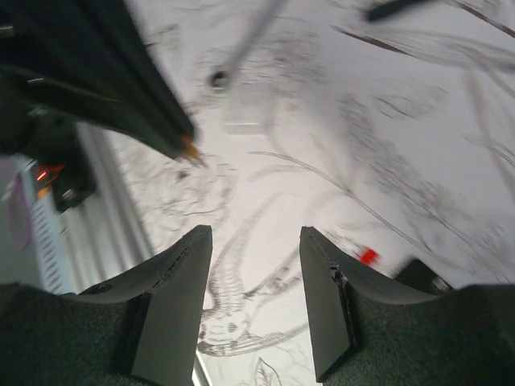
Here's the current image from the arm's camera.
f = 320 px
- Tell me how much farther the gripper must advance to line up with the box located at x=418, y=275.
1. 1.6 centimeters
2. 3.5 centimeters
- 2
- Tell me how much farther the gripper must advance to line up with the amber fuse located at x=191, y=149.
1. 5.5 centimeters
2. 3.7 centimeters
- 2
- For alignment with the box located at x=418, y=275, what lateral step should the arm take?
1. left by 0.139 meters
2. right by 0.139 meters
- 2
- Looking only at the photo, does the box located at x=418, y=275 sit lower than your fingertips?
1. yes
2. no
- 1
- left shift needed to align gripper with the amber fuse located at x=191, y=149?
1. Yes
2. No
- 1
